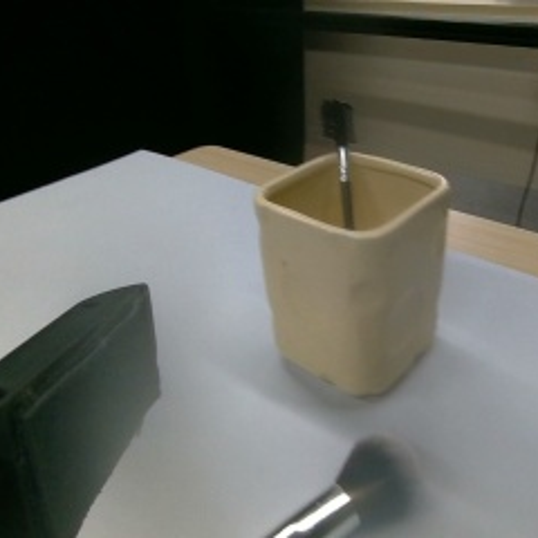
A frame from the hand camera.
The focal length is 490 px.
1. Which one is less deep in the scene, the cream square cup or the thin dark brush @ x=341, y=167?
the cream square cup
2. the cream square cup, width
0.098 m
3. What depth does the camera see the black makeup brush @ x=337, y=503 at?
0.202 m
